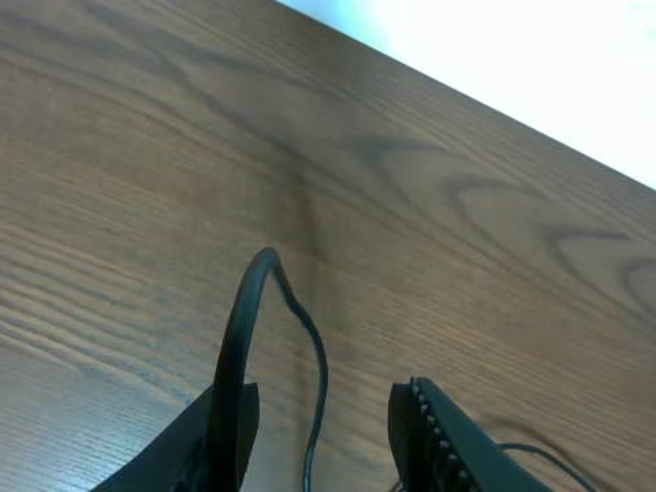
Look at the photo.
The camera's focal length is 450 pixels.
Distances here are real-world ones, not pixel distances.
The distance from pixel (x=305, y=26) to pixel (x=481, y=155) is 20.5 cm.
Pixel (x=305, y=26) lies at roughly 40.8 cm from the camera.
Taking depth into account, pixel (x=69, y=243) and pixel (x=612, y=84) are 45.1 cm apart.
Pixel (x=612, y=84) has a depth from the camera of 36.7 cm.
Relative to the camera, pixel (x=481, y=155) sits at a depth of 43.0 cm.
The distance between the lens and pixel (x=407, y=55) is 41.5 cm.
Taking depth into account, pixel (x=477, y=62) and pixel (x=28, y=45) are 37.4 cm apart.
